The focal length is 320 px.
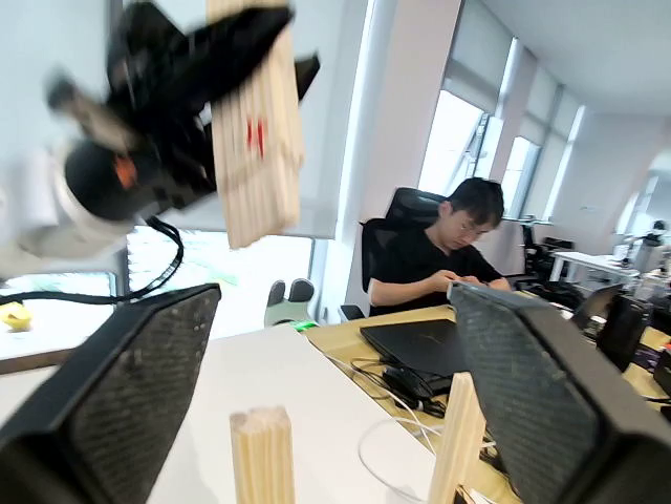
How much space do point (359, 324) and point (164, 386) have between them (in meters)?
0.845

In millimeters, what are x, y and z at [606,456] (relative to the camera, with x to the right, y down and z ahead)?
(40, 27, 47)

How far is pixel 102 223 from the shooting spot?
0.751ft

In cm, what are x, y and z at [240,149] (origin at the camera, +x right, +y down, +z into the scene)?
(-5.6, -7.1, 18.8)

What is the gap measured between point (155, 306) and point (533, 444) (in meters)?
0.083

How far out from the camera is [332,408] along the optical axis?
1.822 feet

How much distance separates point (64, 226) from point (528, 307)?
27.9cm

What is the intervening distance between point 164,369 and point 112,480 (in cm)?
2.1

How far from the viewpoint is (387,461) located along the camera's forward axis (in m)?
0.468

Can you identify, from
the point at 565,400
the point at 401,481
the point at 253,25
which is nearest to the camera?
the point at 565,400

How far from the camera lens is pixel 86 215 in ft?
0.729

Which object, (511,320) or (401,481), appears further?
(401,481)

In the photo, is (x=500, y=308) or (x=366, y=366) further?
(x=366, y=366)

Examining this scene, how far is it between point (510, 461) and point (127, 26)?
0.281 meters

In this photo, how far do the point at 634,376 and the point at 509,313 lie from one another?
3.869 feet

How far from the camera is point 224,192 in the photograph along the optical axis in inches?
7.52

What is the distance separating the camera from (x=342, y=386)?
617 millimetres

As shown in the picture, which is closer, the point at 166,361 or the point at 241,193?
the point at 166,361

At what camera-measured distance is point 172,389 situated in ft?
0.245

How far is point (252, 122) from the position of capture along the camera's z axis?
0.185 metres

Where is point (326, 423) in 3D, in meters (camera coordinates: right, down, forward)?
(-0.014, 0.250, 0.521)

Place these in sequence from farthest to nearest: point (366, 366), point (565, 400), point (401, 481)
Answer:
1. point (366, 366)
2. point (401, 481)
3. point (565, 400)

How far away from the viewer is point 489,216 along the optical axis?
3.648ft
